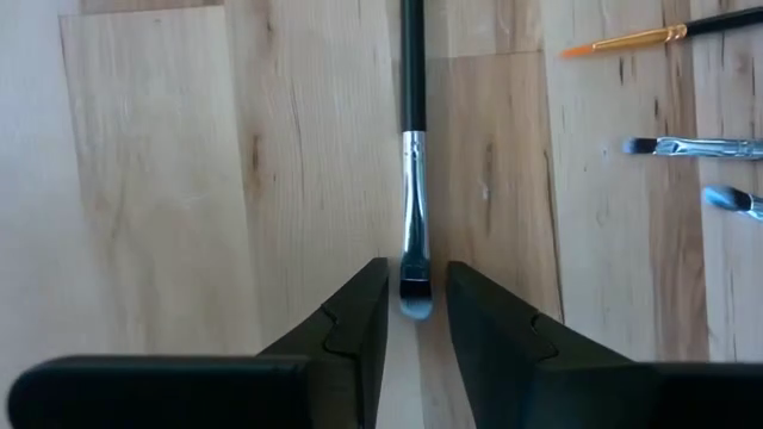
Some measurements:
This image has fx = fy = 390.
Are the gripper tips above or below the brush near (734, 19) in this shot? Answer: Below
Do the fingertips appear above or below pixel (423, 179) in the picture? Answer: Below
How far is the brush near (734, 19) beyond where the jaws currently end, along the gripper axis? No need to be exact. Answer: About 0.02 m
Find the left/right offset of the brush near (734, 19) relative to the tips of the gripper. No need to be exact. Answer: Right by 0.08 m
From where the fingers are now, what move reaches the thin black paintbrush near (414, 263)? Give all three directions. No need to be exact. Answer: Left by 0.00 m, up by 0.01 m, back by 0.01 m
